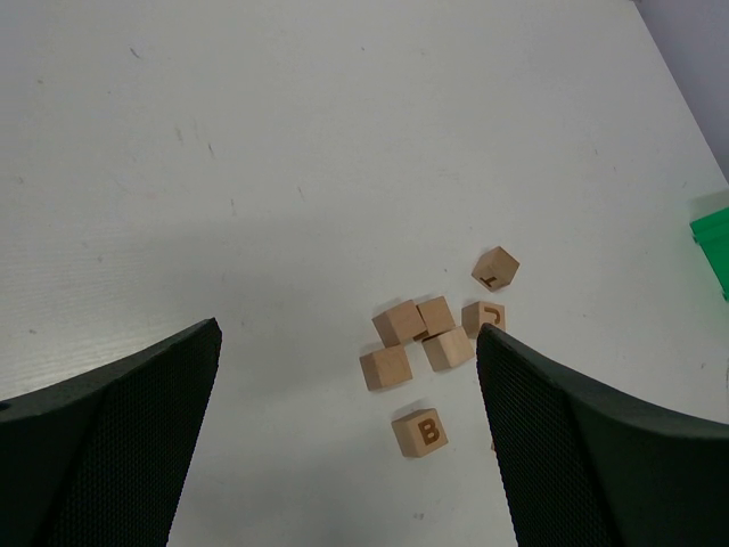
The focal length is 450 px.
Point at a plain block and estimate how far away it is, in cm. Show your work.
Position in the image: (385, 367)
Opposite edges: (363, 374), (408, 361)
Span in the image = √((408 - 363)² + (374 - 361)²) = 47 px
Real span ≈ 4.0 cm
Depth = focal length × real span / span in the image = 450 × 4.0 / 47 = 38.3 cm
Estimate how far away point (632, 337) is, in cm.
52.3
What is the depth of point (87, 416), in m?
0.081
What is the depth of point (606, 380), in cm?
48.6
